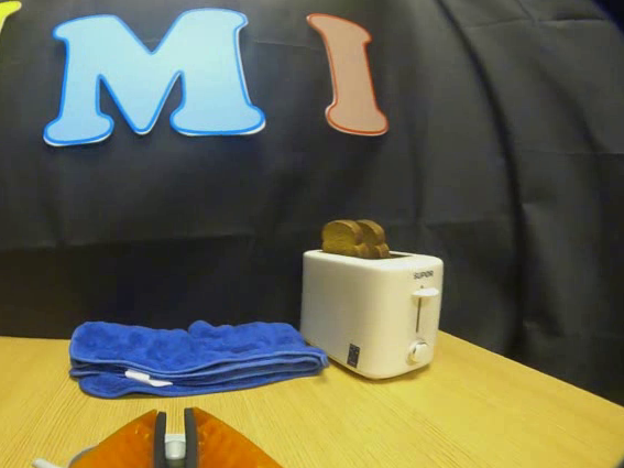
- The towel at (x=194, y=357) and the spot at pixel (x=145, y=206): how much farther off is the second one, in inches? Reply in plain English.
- The additional distance from the camera to the spot at pixel (x=145, y=206), beyond the towel at (x=194, y=357), is 4.5 in.
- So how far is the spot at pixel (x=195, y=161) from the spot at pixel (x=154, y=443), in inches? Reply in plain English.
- The spot at pixel (x=195, y=161) and the spot at pixel (x=154, y=443) are 20.7 in apart.
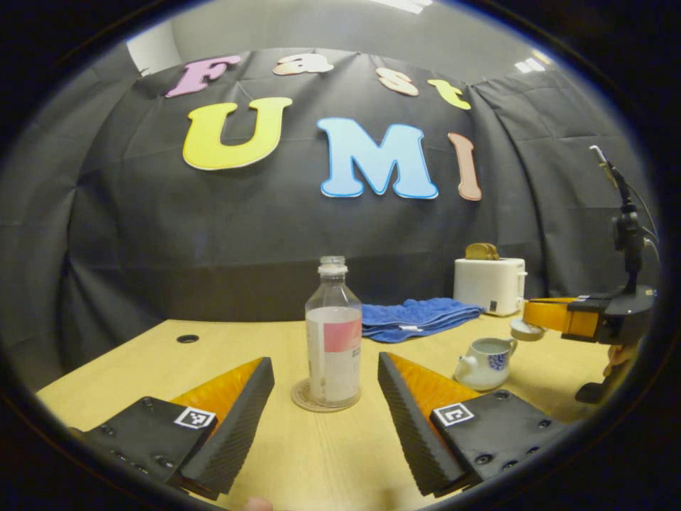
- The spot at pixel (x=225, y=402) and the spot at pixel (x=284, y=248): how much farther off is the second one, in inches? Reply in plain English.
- The additional distance from the camera to the spot at pixel (x=284, y=248), beyond the spot at pixel (x=225, y=402), is 19.6 in.
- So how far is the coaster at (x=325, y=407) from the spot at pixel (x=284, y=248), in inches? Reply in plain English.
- The coaster at (x=325, y=407) and the spot at pixel (x=284, y=248) are 17.4 in apart.
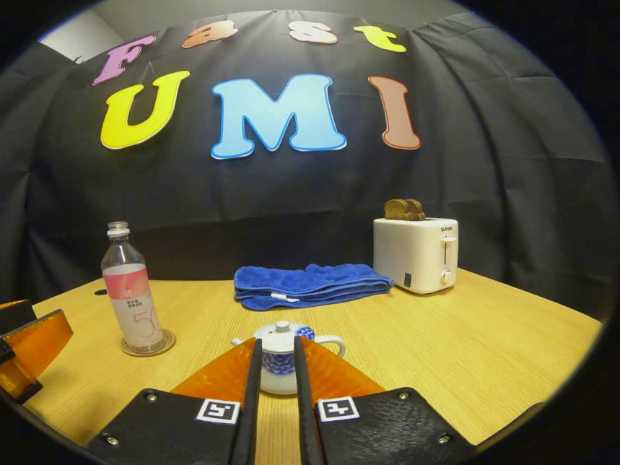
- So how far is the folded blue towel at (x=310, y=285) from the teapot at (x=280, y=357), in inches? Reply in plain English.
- The folded blue towel at (x=310, y=285) and the teapot at (x=280, y=357) are 11.8 in apart.
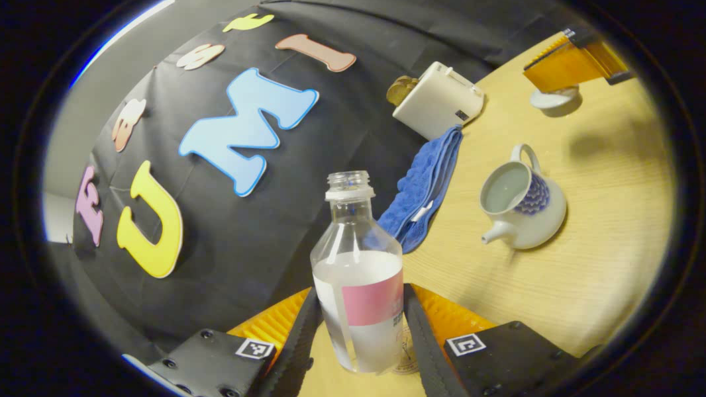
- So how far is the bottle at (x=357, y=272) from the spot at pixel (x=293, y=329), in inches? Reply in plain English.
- The bottle at (x=357, y=272) and the spot at pixel (x=293, y=329) are 1.9 in apart.
